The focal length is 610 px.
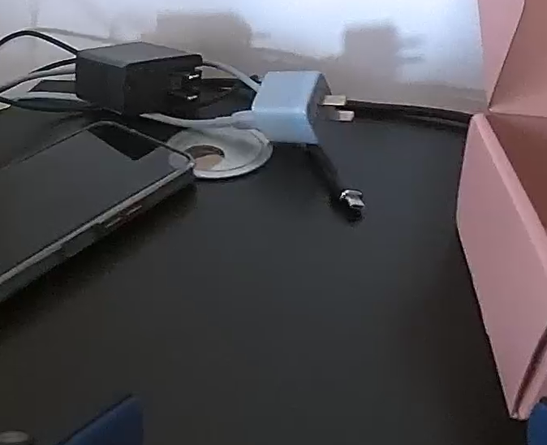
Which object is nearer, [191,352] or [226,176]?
[191,352]

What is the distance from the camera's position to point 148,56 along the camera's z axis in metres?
0.341

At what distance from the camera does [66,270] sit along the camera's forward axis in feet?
0.818

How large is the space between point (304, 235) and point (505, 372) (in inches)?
4.35

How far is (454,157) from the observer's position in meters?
0.331

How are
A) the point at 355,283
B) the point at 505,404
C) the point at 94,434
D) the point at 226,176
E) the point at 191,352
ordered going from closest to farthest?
1. the point at 94,434
2. the point at 505,404
3. the point at 191,352
4. the point at 355,283
5. the point at 226,176

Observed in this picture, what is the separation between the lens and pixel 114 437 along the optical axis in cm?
11.6

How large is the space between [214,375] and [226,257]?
65mm

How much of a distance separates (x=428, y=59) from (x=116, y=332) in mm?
275

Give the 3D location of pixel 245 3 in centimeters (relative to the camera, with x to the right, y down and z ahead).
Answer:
(-2.1, -14.8, 39.2)

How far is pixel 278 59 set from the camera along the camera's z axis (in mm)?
409

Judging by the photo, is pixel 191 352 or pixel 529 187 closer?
pixel 191 352

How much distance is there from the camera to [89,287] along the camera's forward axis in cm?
24.1

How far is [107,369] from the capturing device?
0.678 feet

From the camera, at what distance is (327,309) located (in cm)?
23.3

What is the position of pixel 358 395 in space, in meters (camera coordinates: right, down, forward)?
(0.028, 0.059, 0.199)

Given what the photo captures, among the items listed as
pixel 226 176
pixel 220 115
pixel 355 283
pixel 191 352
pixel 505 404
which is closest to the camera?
pixel 505 404

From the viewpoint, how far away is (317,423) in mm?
189

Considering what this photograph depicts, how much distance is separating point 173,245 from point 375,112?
0.169 m

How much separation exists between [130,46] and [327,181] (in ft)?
0.522

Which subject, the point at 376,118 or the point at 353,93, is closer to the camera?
the point at 376,118

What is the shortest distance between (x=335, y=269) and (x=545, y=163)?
110 mm

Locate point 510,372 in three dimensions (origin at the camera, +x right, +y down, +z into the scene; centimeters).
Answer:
(8.0, 5.1, 19.1)
